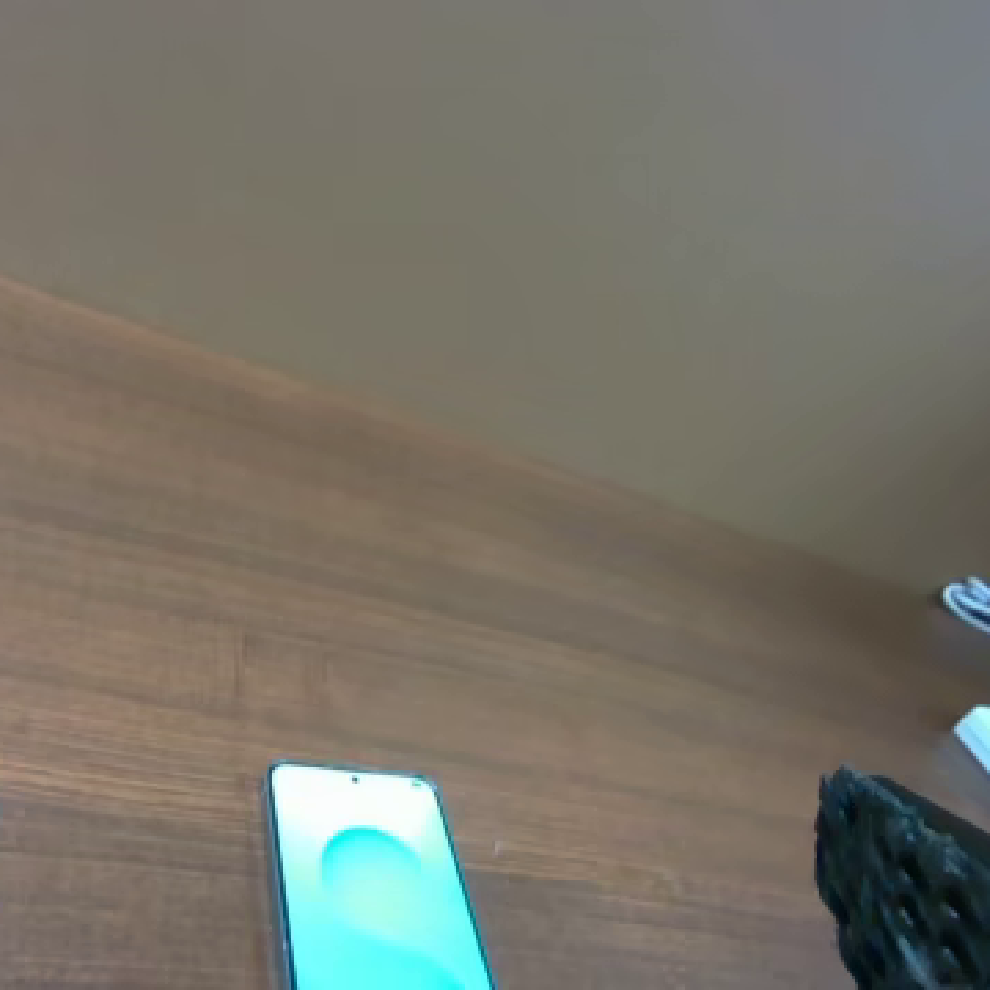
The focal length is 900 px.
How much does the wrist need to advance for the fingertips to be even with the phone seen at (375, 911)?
5.2 in
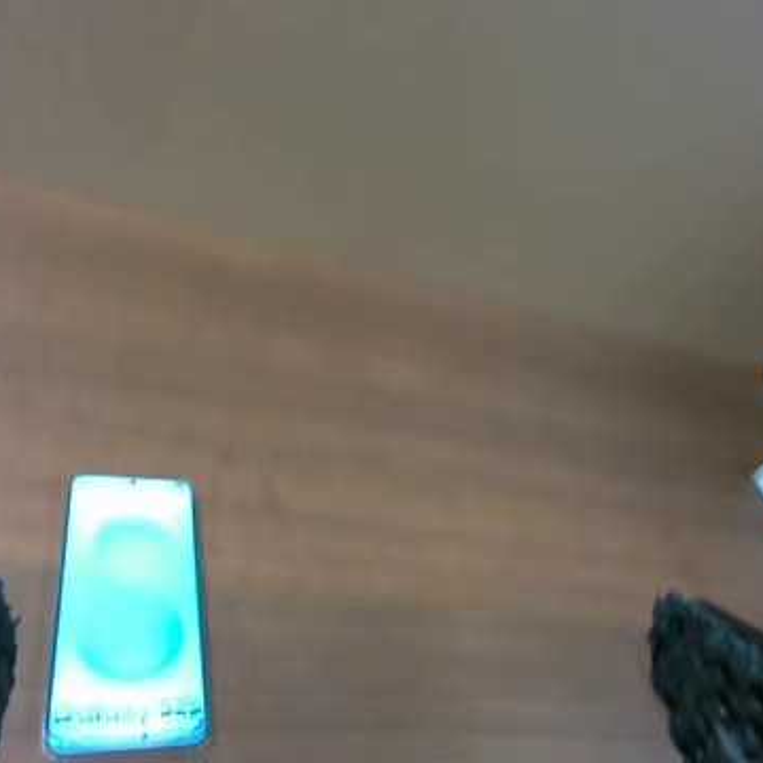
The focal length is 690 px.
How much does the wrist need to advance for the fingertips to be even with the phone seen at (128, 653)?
6.3 in
